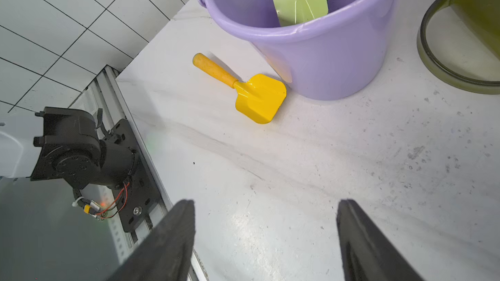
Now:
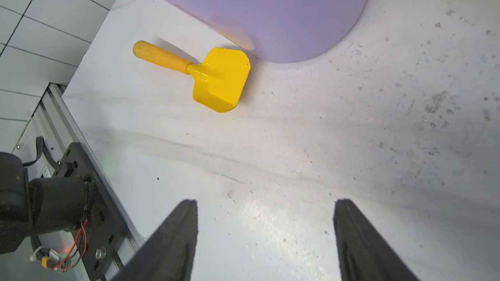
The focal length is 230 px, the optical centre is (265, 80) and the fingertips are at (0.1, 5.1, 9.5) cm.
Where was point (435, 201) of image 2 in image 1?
[403, 220]
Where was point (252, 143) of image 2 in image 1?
[276, 152]
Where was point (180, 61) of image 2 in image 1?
[229, 77]
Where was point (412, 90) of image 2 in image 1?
[401, 140]
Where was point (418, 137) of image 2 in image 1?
[399, 173]
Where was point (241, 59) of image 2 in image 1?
[280, 88]
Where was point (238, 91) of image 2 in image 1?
[273, 111]
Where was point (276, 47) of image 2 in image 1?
[311, 88]
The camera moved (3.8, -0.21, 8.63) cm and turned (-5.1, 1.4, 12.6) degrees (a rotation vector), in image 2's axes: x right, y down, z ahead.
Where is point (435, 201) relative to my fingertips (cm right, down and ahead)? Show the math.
Same point in image 1: (403, 220)
Lens distortion: small, but non-square pixels can throw off triangulation
Depth by eye ≈ 16.5 cm
Right of the camera ≈ 12.2 cm
Down from the camera ≈ 8.1 cm
From the fingertips = (right, down, depth) − fingertips = (12.2, 8.1, 16.5) − (0.1, 5.1, 9.5) = (12.1, 3.0, 7.0) cm
Between the fingers? no
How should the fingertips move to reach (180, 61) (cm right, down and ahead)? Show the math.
Same point in image 1: (229, 77)
Lens distortion: small
Corrected for the turn = (229, 77) rotated by (5.1, -1.4, -12.6) degrees = (221, 65)
Shift in x = 221 − 180 = 41 px
Pixels from centre = 221 − 265 = -44 px
Depth = (focal length × move right − pixels from centre × move ahead) / shift = (230 × 3.8 − (-44) × 8.63) / 41 = (874 − (-379.72)) / 41 = 1253.72 / 41 = 30.6 cm
Right of the camera = (x − centre x) × depth / focal length = (180 − 265) × 30.6 / 230 = -11.3 cm
Down from the camera = (y − centre y) × depth / focal length = (61 − 80) × 30.6 / 230 = -2.5 cm
From the fingertips = (right, down, depth) − fingertips = (-11.3, -2.5, 30.6) − (0.1, 5.1, 9.5) = (-11.4, -7.6, 21.1) cm
Between the fingers? no
